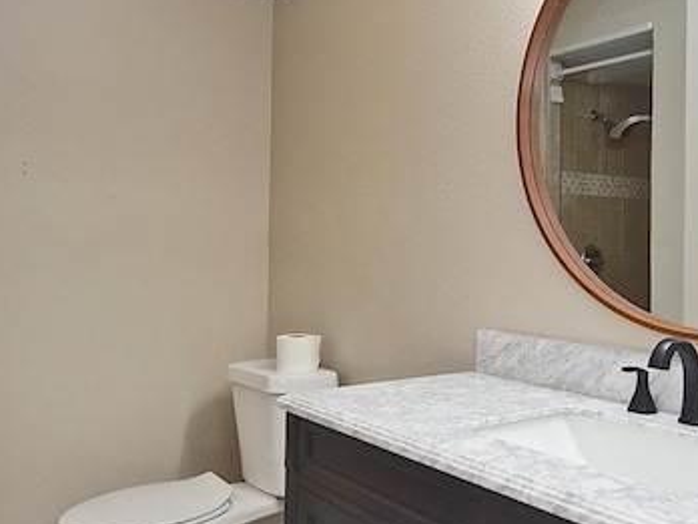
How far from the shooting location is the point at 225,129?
276 cm

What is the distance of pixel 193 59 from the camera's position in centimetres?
269

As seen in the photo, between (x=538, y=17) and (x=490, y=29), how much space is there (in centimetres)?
17

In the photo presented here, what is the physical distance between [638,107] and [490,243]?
1.62 feet

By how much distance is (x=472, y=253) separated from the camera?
188 centimetres

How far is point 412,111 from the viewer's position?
6.85 feet

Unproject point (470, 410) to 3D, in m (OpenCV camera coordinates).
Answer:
(0.23, 0.27, 1.37)

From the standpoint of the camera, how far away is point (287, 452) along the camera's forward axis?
1553 mm

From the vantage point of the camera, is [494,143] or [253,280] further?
[253,280]

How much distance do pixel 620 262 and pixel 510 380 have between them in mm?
372

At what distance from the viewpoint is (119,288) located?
2579mm

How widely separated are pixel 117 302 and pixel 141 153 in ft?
1.67

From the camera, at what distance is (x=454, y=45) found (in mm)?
1921

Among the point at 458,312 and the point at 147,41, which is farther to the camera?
the point at 147,41

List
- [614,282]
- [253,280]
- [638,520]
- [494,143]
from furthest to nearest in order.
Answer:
[253,280], [494,143], [614,282], [638,520]

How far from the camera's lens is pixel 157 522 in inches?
80.8

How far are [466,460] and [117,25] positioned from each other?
207cm

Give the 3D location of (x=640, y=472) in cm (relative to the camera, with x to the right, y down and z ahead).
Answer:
(51, 37, 129)

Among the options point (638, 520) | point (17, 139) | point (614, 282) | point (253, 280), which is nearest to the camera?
point (638, 520)

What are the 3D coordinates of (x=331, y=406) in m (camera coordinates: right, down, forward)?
(-0.03, 0.27, 1.40)

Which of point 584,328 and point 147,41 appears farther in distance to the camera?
point 147,41

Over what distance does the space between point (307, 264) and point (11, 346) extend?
96 cm

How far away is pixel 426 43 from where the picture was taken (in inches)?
79.7
